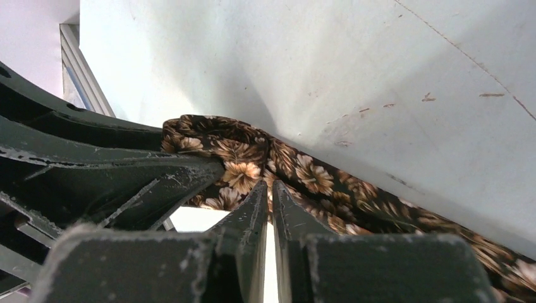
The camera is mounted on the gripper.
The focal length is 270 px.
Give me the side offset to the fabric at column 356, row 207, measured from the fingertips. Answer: Maybe 0.042 m to the right.
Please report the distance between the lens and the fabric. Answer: Its depth is about 0.132 m.
